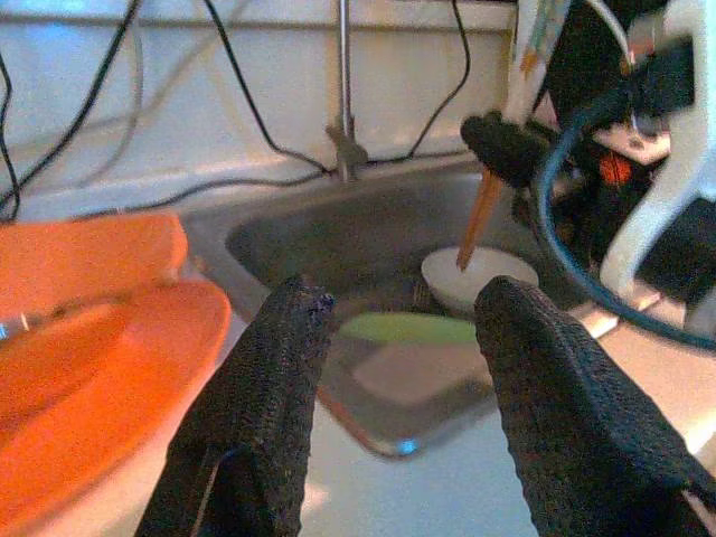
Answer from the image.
Operator: Camera-to-surface at (443, 518) range?
Robot: 164 mm
Operator: Range to the surface at (134, 512)?
Robot: 165 mm
Operator: Quick one: depth of the surface at (165, 191)?
Robot: 530 mm
Operator: What's the camera's distance to the surface at (568, 326)?
Robot: 76 mm
Operator: Camera distance of the surface at (134, 377)?
Robot: 229 mm
Operator: Hey, which is nearer the camera, the surface at (451, 411) or the surface at (373, 201)?
Robot: the surface at (451, 411)
